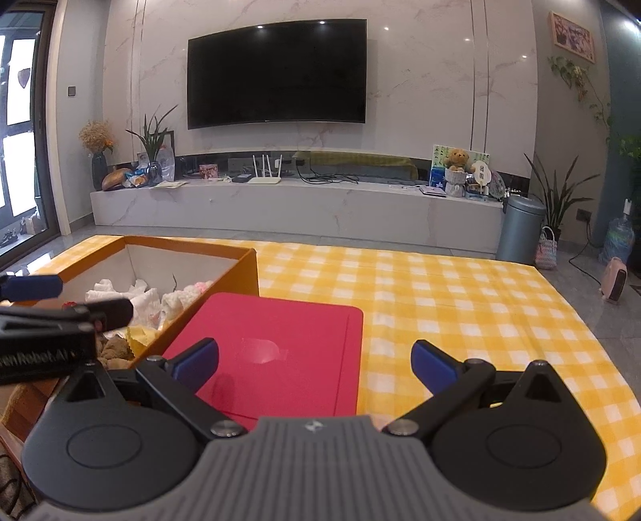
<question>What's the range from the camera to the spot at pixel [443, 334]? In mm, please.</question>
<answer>343 mm from the camera.</answer>
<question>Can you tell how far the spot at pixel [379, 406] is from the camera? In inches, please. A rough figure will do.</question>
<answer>Roughly 10 in.</answer>
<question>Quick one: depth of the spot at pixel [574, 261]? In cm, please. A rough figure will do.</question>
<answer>It's about 150 cm away.</answer>
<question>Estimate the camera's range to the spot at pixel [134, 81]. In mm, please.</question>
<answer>Maybe 1679 mm.</answer>
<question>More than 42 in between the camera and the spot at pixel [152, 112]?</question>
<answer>yes</answer>
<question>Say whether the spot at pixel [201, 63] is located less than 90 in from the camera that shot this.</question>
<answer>yes</answer>
